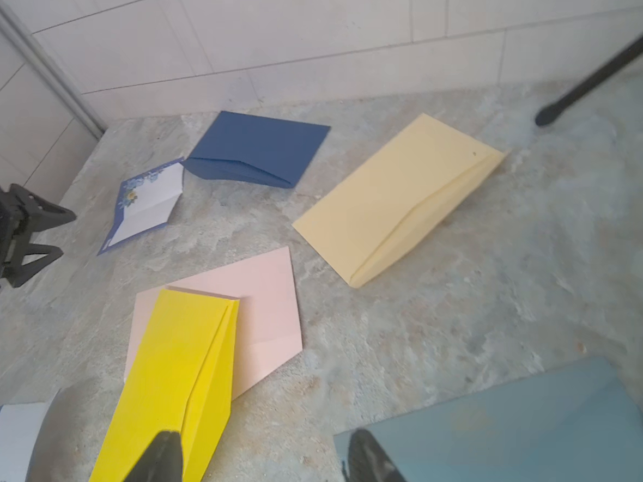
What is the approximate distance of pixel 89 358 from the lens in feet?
1.45

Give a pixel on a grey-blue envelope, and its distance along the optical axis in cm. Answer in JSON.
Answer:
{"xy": [545, 455], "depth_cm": 30.7}

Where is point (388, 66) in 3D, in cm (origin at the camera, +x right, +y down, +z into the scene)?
(8.4, -21.7, 50.7)

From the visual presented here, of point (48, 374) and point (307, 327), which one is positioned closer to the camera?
point (307, 327)

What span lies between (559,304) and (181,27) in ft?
1.87

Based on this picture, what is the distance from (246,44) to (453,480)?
53.8 cm

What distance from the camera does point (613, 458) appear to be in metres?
0.30

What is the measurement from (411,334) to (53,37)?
73.5 cm

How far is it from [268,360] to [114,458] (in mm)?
194

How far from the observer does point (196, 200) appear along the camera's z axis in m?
0.54

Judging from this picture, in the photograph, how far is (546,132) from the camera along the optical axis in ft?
1.49

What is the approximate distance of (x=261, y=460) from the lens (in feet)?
1.12

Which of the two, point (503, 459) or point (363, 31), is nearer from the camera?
point (503, 459)

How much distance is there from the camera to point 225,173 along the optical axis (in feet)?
1.79

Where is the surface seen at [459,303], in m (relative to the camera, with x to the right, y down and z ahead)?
(0.127, 0.056, 0.378)

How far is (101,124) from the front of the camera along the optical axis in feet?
2.44

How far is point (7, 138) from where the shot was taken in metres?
0.58

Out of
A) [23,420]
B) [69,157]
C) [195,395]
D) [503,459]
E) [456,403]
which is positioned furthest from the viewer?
[69,157]
